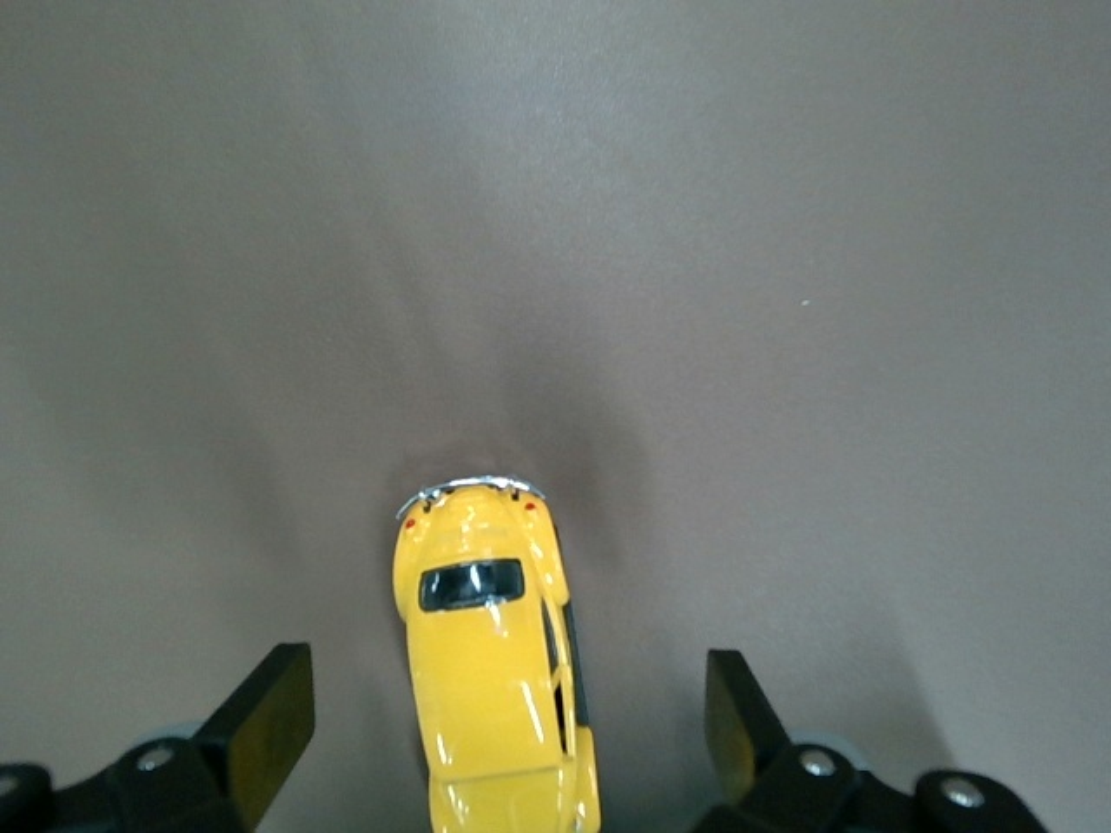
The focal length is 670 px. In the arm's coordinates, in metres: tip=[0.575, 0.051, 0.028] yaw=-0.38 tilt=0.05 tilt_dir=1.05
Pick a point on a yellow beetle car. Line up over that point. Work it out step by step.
Yellow beetle car: pixel (492, 670)
Spot straight below the gripper: (516, 658)
Offset right in the picture ≈ -0.005 m
Offset up in the picture ≈ -0.003 m
Picture right, in the arm's axes = (cos(yaw), sin(yaw)) = (cos(-0.38), sin(-0.38)) = (0.929, -0.371)
Picture up, in the arm's axes = (-sin(yaw), cos(yaw)) = (0.371, 0.929)
Move = offset right × picture right + offset up × picture up = -0.005 × (0.929, -0.371) + (-0.003) × (0.371, 0.929) = (-0.006, -0.001) m
Goal = tip + move = (0.575, 0.051) + (-0.006, -0.001) = (0.569, 0.050) m
Length of the move = √((-0.006)² + (-0.001)²) = 0.006 m
Lined up already (within 0.02 m)? 0.006 < 0.02, so yes
